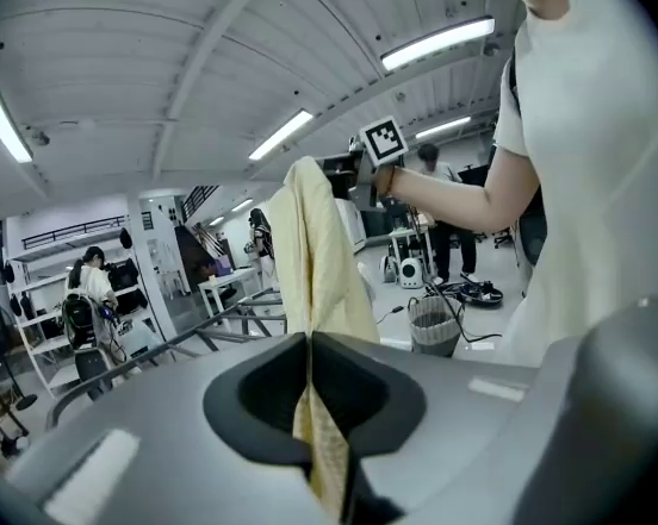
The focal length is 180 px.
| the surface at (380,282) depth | 2.98 m |
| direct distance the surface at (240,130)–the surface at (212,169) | 1.37 m |
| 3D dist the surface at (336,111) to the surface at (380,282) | 2.80 m |
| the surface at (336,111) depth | 2.15 m |
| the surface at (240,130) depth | 2.06 m |
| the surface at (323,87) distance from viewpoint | 1.68 m |
